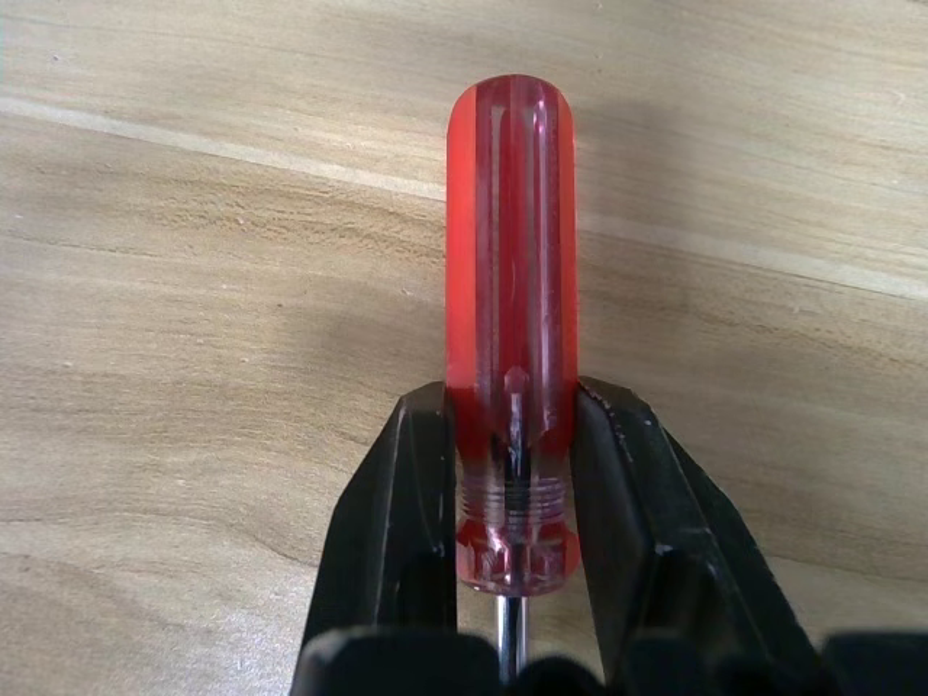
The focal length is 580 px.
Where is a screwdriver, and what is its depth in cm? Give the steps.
Position in the image: (511, 276)
Edges: (447, 378), (576, 378)
Size in the image = 576 - 447 = 129 px
Real size ~ 2.1 cm
Depth = focal length * real size / size in the image = 580 * 2.1 / 129 = 9.4 cm
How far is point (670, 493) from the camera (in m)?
0.069
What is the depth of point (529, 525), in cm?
9.3
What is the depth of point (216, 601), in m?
0.113
